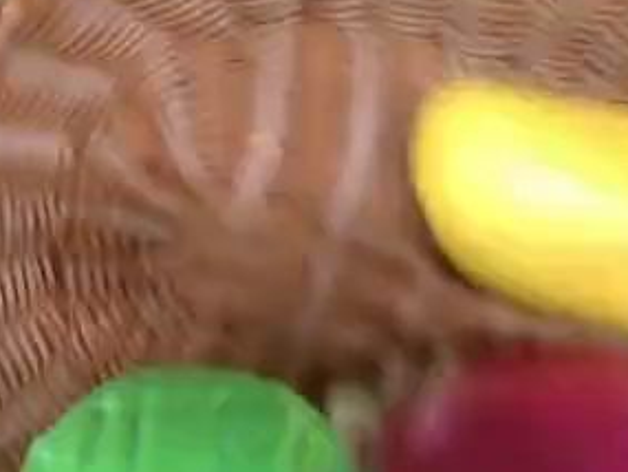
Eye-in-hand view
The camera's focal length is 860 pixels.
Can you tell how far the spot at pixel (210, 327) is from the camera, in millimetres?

I'd estimate 287 millimetres.

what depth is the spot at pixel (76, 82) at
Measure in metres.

Roughly 0.258 metres.

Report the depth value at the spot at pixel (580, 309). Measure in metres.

About 0.243 metres from the camera.

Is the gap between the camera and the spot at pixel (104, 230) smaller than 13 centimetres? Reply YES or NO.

NO

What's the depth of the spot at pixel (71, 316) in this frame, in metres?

Approximately 0.286 metres.

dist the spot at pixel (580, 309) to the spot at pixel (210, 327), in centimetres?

Roughly 11.8 centimetres.

